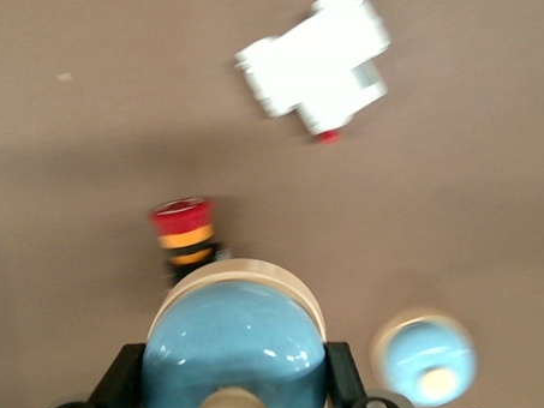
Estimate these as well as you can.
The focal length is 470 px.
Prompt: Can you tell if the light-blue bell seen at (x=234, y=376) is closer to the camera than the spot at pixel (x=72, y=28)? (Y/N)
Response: Y

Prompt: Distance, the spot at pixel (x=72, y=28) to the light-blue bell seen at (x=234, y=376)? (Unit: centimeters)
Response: 26.6 centimeters

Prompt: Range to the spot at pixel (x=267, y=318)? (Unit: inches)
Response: 5.2 inches

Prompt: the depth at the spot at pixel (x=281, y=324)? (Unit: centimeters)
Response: 13.3 centimeters

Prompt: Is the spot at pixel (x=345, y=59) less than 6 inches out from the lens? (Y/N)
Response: N

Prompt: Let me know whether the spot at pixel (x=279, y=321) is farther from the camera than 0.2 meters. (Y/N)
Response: N

